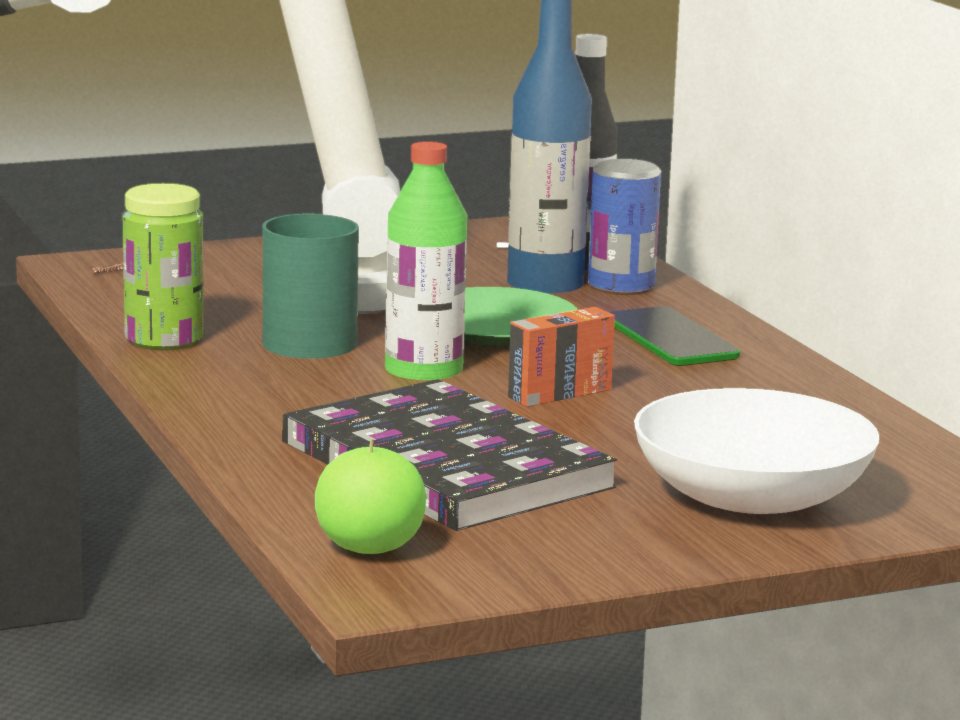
Q1. Please report the distance between the lens and the can at (624,226). (in m) Use a full sentence.
A1. From the viewpoint of this photo, the can at (624,226) is 2.41 m away.

Q2. Need depth of the bottle at (426,272) from the camera. (in m) Use a full sentence.
A2. Looking through the camera, the bottle at (426,272) is about 2.15 m away.

Q3. Camera distance of the box at (560,356)? (in m) Use a full sentence.
A3. In this image, the depth of the box at (560,356) is roughly 2.12 m.

Q4. closer one? the bowl at (755,444) / the point at (371,268)
Use a full sentence.
A4. Comparing the bowl at (755,444) and the point at (371,268), the smaller distance from the camera belongs to the bowl at (755,444).

